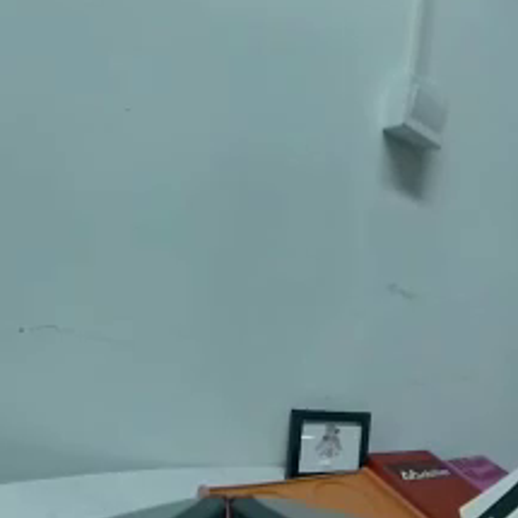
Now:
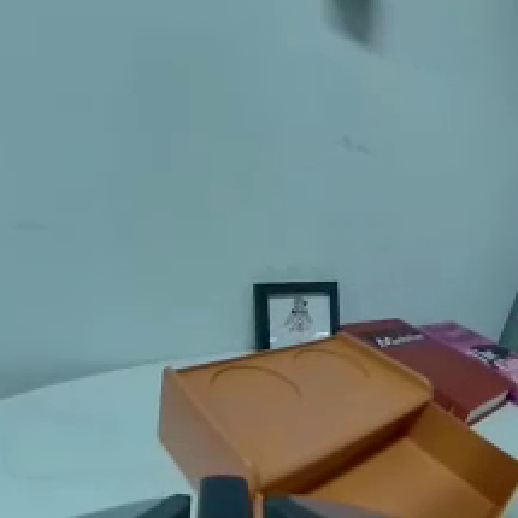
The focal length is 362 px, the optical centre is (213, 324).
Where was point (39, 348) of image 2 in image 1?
[95, 438]
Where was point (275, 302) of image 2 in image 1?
[309, 427]
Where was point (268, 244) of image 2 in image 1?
[310, 373]
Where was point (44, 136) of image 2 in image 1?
[132, 267]
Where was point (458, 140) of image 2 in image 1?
[503, 283]
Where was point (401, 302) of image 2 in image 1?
[431, 436]
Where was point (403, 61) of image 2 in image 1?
[454, 213]
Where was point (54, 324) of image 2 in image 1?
[112, 421]
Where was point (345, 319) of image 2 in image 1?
[375, 449]
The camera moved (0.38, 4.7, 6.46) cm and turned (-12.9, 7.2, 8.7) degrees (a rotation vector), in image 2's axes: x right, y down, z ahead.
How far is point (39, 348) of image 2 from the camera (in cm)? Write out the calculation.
Same point in image 1: (95, 438)
Lens distortion: too large to triangulate
Depth by eye ≈ 39.8 cm
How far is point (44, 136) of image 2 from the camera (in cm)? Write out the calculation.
Same point in image 1: (132, 267)
Lens distortion: too large to triangulate
Depth by eye ≈ 31.5 cm
